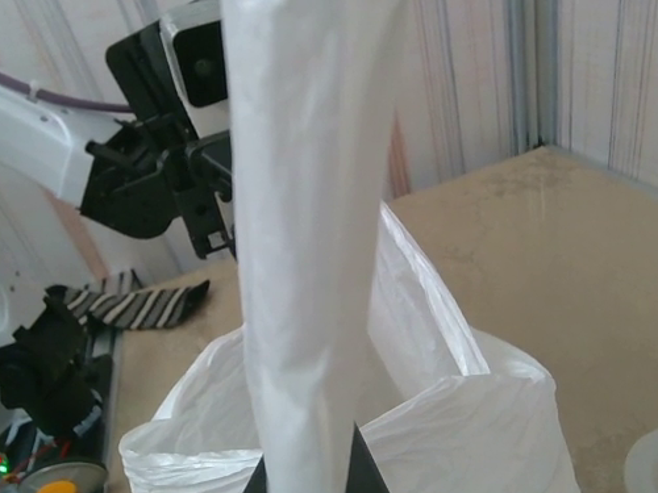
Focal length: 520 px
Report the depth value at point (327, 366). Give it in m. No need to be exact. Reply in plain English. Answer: The depth of point (327, 366) is 0.08 m.
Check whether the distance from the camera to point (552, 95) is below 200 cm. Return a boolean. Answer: true
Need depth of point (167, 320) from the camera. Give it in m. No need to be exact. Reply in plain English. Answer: Along the camera's viewing axis, point (167, 320) is 0.68 m out.
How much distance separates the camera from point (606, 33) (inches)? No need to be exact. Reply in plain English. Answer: Point (606, 33) has a depth from the camera of 28 in.
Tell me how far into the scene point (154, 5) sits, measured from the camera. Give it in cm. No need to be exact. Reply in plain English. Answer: The estimated depth of point (154, 5) from the camera is 68 cm.
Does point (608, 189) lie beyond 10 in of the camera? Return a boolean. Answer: true
